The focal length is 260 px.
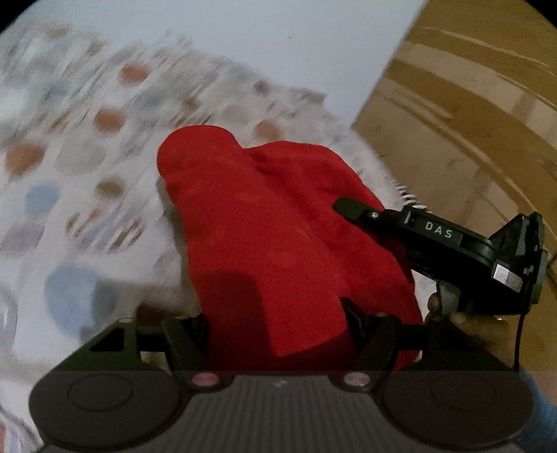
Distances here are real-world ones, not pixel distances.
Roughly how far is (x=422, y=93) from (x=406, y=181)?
0.491m

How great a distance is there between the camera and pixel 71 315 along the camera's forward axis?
0.466 feet

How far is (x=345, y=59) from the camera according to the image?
117.4cm

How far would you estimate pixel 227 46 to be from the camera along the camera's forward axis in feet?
3.327

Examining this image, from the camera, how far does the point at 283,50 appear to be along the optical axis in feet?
3.582

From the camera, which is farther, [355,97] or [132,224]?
[355,97]

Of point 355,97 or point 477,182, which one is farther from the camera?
point 355,97

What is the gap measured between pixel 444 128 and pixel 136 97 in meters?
1.159

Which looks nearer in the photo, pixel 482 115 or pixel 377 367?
pixel 377 367

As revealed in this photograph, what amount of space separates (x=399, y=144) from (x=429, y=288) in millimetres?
1005

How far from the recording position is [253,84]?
517 millimetres

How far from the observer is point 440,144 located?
92.9cm

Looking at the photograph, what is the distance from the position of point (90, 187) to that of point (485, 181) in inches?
44.25

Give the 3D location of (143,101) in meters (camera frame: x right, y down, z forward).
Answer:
(-0.236, -0.238, 0.347)

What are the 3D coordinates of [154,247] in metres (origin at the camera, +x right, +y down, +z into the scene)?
(-0.121, 0.005, 0.224)

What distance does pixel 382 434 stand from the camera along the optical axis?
37mm

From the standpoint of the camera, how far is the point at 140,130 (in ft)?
1.069
